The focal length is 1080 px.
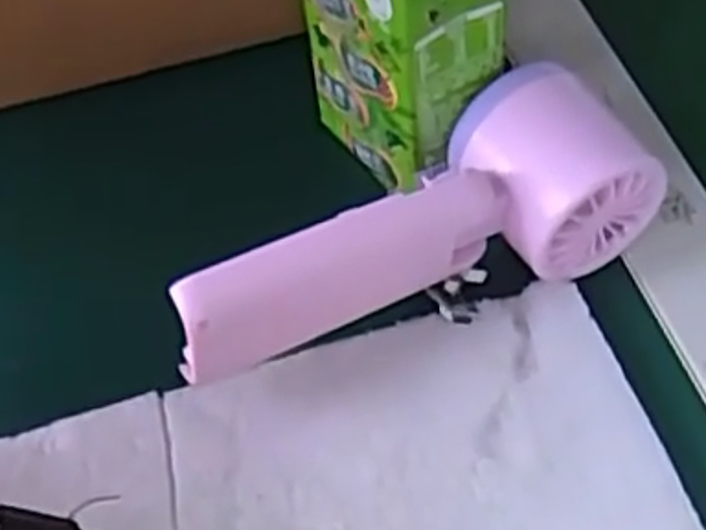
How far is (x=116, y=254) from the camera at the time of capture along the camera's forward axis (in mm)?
405

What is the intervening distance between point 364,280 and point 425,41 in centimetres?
7.7

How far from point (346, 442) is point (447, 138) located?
0.355ft

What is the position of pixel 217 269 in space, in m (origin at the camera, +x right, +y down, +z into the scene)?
(-0.038, 0.001, 0.307)

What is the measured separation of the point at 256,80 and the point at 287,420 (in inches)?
6.47

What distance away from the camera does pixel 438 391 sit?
1.114ft

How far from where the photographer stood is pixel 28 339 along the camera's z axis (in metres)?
0.383

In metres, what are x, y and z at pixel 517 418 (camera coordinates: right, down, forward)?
(0.050, 0.047, 0.330)

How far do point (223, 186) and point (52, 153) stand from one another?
73 millimetres

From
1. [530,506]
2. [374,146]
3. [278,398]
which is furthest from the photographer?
[374,146]

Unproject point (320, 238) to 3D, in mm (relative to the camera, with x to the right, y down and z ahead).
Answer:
(-9, -8, 318)

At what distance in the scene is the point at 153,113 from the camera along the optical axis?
445 millimetres

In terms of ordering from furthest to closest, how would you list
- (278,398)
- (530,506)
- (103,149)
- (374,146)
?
(103,149) > (374,146) > (278,398) > (530,506)

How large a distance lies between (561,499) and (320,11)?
0.592ft

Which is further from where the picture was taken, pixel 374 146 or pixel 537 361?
pixel 374 146

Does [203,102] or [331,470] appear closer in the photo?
[331,470]

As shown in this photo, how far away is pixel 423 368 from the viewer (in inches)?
13.61

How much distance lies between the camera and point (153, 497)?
0.335 metres

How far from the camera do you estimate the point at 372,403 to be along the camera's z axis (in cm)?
34.0

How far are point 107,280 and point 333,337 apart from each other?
93 mm

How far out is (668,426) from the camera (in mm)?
351

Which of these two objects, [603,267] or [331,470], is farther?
[603,267]

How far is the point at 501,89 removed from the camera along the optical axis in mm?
356
